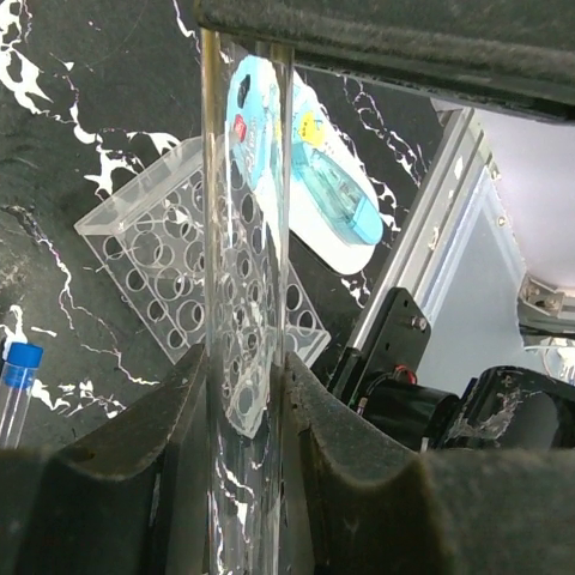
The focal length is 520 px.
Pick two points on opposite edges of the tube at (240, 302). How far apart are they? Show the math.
Actual size ≈ 1.7 cm
Edge pixels: (205, 302), (284, 302)
Size in pixels = 284 − 205 = 79 px
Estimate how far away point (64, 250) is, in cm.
22.2
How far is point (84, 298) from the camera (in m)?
0.231
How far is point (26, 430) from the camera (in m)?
0.218
